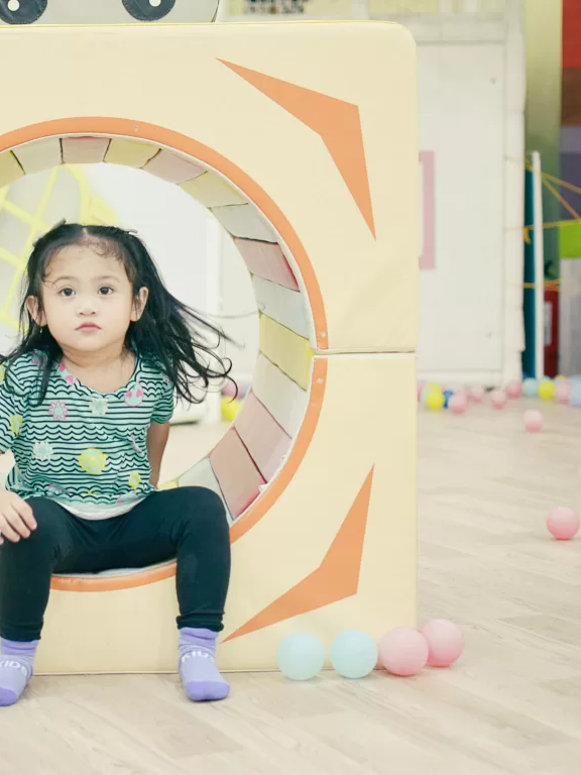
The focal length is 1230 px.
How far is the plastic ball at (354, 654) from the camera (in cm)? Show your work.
Edges: (354, 629), (354, 679)
Actual size ≈ 7.1 cm
Size in the image = 679 - 629 = 50 px
Depth = focal length × actual size / size in the image = 1230 × 7.1 / 50 = 174.7 cm
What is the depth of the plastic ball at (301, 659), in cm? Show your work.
Edges: (300, 632), (300, 681)
Actual size ≈ 7.0 cm
Size in the image = 681 - 632 = 49 px
Depth = focal length × actual size / size in the image = 1230 × 7.0 / 49 = 175.7 cm
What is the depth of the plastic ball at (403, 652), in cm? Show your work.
Edges: (378, 652), (428, 652)
Actual size ≈ 7.1 cm
Size in the image = 428 - 378 = 50 px
Depth = focal length × actual size / size in the image = 1230 × 7.1 / 50 = 174.7 cm
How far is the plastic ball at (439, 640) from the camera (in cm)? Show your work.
Edges: (442, 618), (442, 667)
Actual size ≈ 7.2 cm
Size in the image = 667 - 618 = 49 px
Depth = focal length × actual size / size in the image = 1230 × 7.2 / 49 = 180.7 cm
